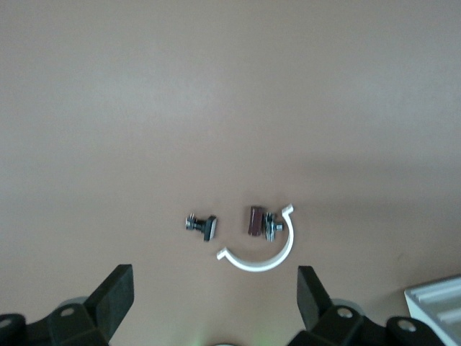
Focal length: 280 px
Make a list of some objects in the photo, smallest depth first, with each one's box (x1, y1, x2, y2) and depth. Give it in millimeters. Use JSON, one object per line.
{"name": "dark brown cylinder", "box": [248, 206, 265, 236], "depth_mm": 590}
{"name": "black metal knob", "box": [185, 213, 217, 241], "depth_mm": 595}
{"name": "white curved plastic handle", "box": [217, 204, 294, 272], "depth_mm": 614}

